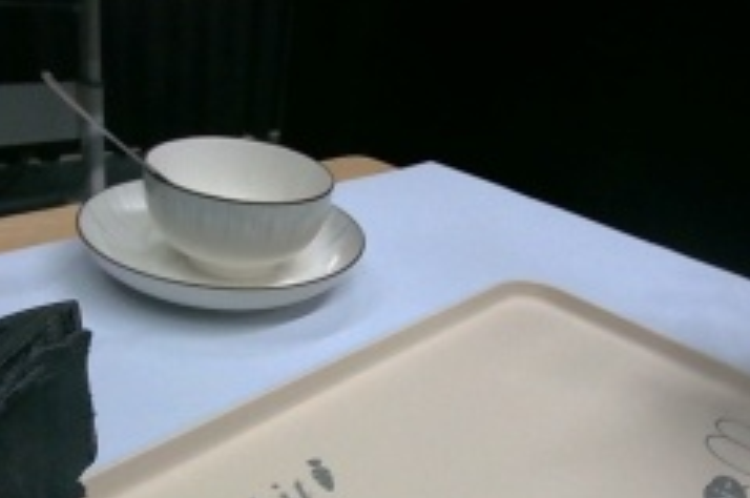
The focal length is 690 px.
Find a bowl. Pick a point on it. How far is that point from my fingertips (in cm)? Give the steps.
Where the fingertips would meet: pixel (424, 345), depth ≈ 11.2 cm
Bowl: pixel (215, 225), depth ≈ 37.6 cm
Ahead = object depth - fingertip depth = 37.6 - 11.2 = 26.4 cm
Right of the fingertips ≈ -9.0 cm
Down from the fingertips ≈ -5.1 cm
Distance = sqrt(ahead^2 + right^2 + down^2) = sqrt(26.4^2 + (-9.0)^2 + (-5.1)^2) = 28.4 cm
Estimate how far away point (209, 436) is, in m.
0.293
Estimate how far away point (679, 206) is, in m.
1.179
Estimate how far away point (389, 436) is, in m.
0.323
